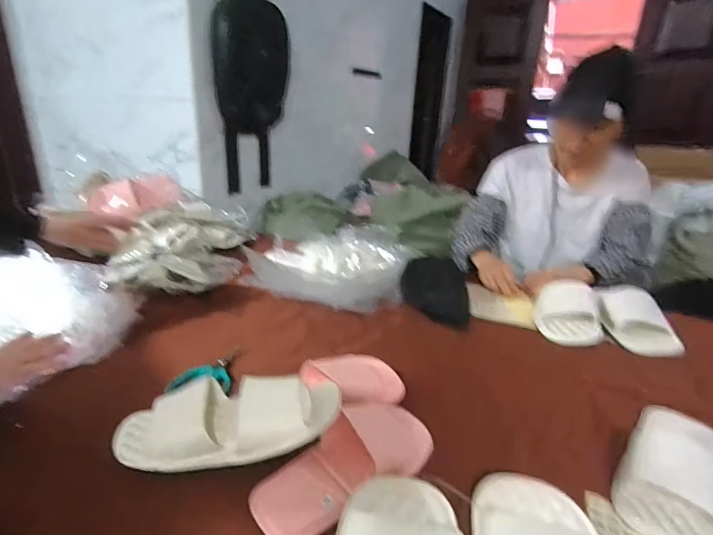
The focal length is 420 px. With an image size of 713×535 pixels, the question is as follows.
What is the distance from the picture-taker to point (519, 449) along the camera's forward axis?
54.1cm

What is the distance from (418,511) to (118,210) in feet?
3.378

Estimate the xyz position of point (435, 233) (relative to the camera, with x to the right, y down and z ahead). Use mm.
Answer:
(368, -160, 2006)

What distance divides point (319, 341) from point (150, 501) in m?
0.355

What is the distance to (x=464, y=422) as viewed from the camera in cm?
57.6

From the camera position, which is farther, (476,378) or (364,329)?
(364,329)

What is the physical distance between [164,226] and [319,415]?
0.758 metres

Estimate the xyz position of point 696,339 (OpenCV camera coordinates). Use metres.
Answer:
(0.646, 0.138, 0.852)

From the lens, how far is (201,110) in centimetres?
186.5

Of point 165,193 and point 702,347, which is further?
point 165,193

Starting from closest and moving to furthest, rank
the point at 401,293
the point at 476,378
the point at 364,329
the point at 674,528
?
the point at 674,528
the point at 476,378
the point at 364,329
the point at 401,293

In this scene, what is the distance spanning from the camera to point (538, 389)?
0.650 m

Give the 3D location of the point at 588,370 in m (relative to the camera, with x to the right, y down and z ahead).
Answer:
(0.375, 0.169, 0.711)

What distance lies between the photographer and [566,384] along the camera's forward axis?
26.32 inches

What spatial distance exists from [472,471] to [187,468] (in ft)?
1.068

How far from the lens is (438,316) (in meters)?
0.846

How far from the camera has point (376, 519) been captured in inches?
15.47

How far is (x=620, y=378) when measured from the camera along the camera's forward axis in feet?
2.284

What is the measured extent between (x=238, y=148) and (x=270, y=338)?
158.7 centimetres

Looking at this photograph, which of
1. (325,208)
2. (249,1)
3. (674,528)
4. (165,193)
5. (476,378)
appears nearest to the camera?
(674,528)

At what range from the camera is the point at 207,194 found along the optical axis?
6.671 feet

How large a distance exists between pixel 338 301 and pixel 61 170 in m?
2.109

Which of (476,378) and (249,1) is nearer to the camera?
(476,378)
